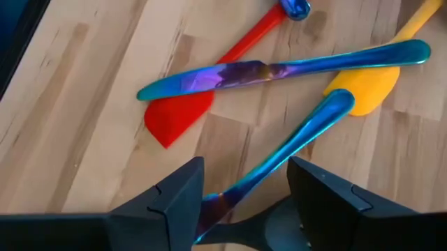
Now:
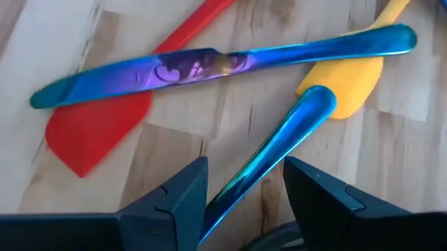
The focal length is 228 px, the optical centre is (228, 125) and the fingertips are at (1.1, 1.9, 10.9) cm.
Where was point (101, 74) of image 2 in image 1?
[179, 79]
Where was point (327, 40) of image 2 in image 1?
[351, 53]
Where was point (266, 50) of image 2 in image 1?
[300, 61]
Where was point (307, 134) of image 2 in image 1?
[329, 126]
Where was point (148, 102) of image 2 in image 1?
[211, 98]
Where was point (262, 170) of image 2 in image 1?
[287, 154]
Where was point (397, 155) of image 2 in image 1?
[410, 148]
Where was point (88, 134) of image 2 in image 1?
[171, 119]
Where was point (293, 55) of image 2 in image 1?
[322, 65]
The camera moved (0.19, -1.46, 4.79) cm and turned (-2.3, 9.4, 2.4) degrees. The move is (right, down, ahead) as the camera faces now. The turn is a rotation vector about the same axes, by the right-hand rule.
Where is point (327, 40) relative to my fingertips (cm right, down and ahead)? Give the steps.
In image 1: (351, 53)
Lens distortion: small
Corrected for the turn = (351, 53) rotated by (2.3, -9.4, -2.4) degrees = (305, 44)
Parallax in x = 305 − 327 = -22 px
Pixels from centre = 305 − 228 = 77 px
Depth = (focal length × move right − pixels from centre × move ahead) ÷ parallax = (228 × 0.19 − 77 × 4.79) ÷ (-22) = (43.32 − 368.83) ÷ (-22) = -325.51 ÷ (-22) = 14.8 cm
Right of the camera = (x − centre x) × depth ÷ focal length = (327 − 228) × 14.8 ÷ 228 = 6.4 cm
Down from the camera = (y − centre y) × depth ÷ focal length = (40 − 125) × 14.8 ÷ 228 = -5.5 cm
Offset = (right, down, depth) − fingertips = (6.4, -5.5, 14.8) − (1.1, 1.9, 10.9) = (5.3, -7.4, 3.9) cm
Between the fingers? no
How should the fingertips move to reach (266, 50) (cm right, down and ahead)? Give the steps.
In image 1: (300, 61)
Lens distortion: small
Corrected for the turn = (300, 61) rotated by (2.3, -9.4, -2.4) degrees = (258, 51)
Parallax in x = 258 − 266 = -8 px, too small to triangulate
Estimated depth ≈ 13.6 cm
Right of the camera = (x − centre x) × depth ÷ focal length = (266 − 228) × 13.6 ÷ 228 = 2.3 cm
Down from the camera = (y − centre y) × depth ÷ focal length = (50 − 125) × 13.6 ÷ 228 = -4.5 cm
Offset = (right, down, depth) − fingertips = (2.3, -4.5, 13.6) − (1.1, 1.9, 10.9) = (1.2, -6.4, 2.7) cm
Between the fingers? no
